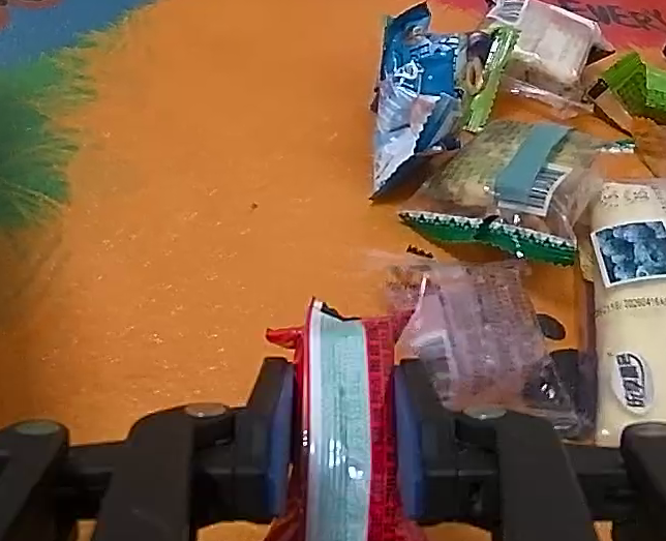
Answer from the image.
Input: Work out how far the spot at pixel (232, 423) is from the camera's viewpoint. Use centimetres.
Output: 11.1 cm
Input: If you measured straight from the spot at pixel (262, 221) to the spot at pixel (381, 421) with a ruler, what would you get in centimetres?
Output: 13.7 cm
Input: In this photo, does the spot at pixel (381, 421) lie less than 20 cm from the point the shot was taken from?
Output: yes
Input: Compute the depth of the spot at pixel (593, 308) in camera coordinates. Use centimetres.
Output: 24.0 cm
